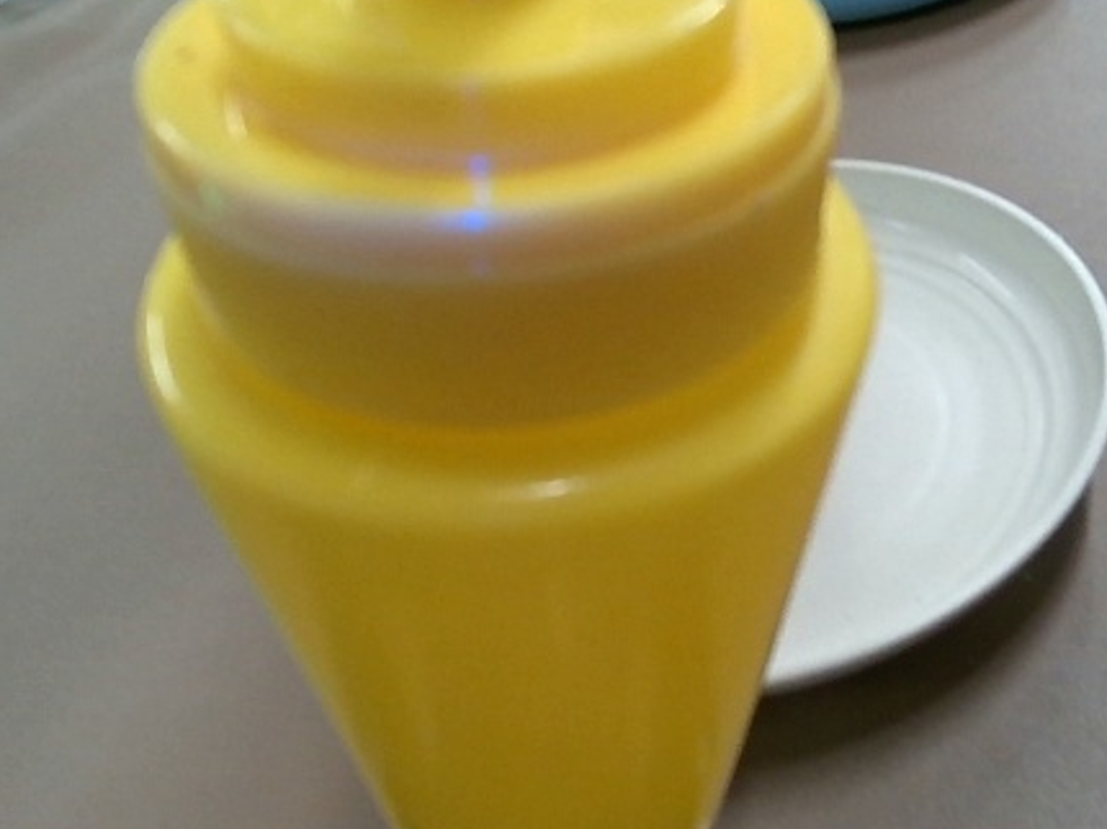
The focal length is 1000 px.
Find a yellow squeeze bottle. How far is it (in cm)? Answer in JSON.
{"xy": [511, 297], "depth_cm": 5.2}
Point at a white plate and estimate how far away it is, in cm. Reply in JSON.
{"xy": [979, 420], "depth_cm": 25.3}
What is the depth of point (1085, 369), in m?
0.242
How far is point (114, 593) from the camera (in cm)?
29.7
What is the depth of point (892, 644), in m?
0.193
